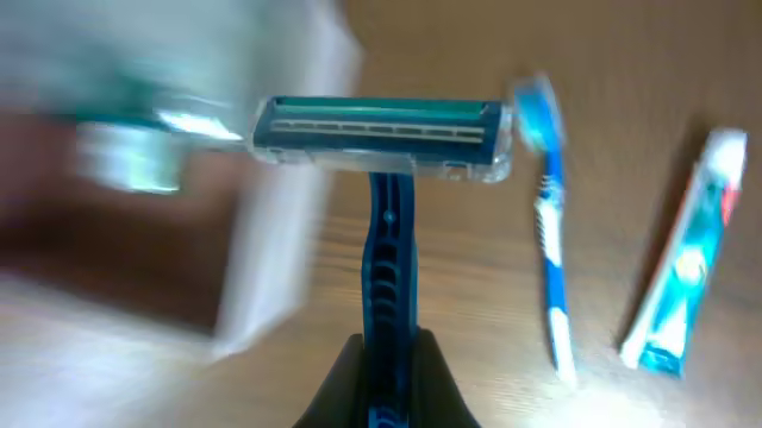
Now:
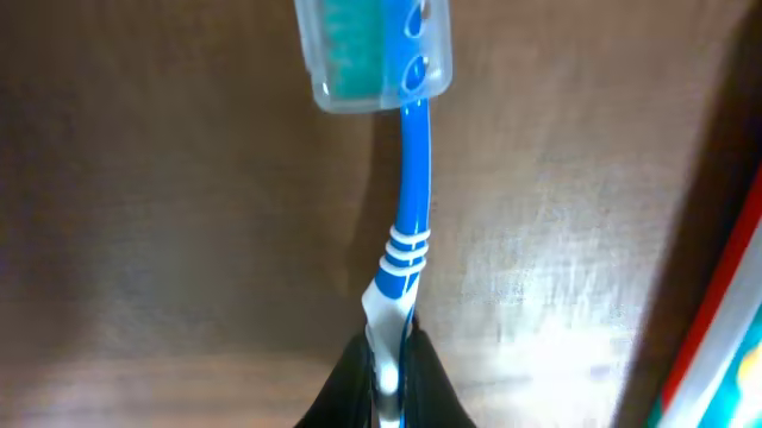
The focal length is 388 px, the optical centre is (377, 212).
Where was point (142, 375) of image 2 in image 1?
[446, 236]
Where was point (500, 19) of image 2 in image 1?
[604, 133]
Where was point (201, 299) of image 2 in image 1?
[479, 209]
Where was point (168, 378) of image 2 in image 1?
[455, 240]
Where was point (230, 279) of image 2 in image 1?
[492, 204]
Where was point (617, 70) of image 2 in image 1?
[643, 155]
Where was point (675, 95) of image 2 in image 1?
[664, 166]
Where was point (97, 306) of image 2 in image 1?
[441, 205]
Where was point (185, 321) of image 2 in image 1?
[470, 217]
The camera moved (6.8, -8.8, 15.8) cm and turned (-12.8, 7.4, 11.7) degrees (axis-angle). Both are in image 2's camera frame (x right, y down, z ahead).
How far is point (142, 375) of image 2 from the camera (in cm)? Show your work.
In image 1: (446, 236)
Lens distortion: small
Corrected for the turn = (446, 236) rotated by (12.8, -7.4, -11.7) degrees = (390, 140)
Parallax in x = 390 - 142 = 248 px
Pixels from centre = 390 - 377 = 13 px
Depth = (focal length × move right - pixels from centre × move ahead) / parallax = (388 × 6.8 - 13 × 15.8) / 248 = (2638.4 - 205.4) / 248 = 2433 / 248 = 9.8 cm
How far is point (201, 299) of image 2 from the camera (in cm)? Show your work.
In image 1: (479, 209)
Lens distortion: small
Corrected for the turn = (479, 209) rotated by (12.8, -7.4, -11.7) degrees = (418, 106)
Parallax in x = 418 - 201 = 217 px
Pixels from centre = 418 - 377 = 41 px
Depth = (focal length × move right - pixels from centre × move ahead) / parallax = (388 × 6.8 - 41 × 15.8) / 217 = (2638.4 - 647.8) / 217 = 1990.6 / 217 = 9.2 cm
